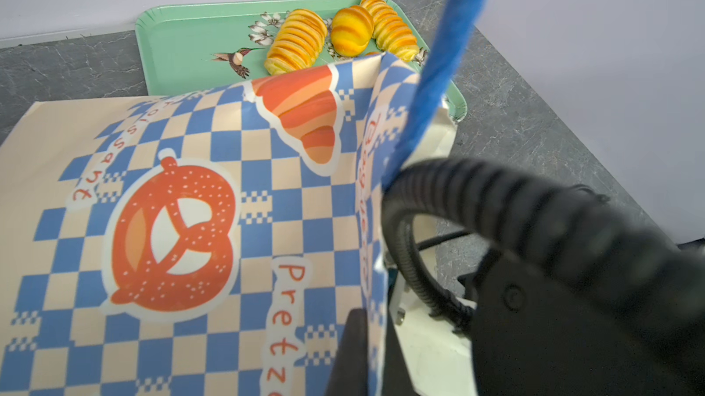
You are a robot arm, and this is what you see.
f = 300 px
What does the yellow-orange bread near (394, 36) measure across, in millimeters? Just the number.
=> 60
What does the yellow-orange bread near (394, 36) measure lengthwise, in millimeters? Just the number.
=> 138
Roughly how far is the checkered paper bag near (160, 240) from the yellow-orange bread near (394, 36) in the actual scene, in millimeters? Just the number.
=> 455
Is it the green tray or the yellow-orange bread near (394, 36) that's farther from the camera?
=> yellow-orange bread
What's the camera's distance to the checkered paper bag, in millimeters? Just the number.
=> 152
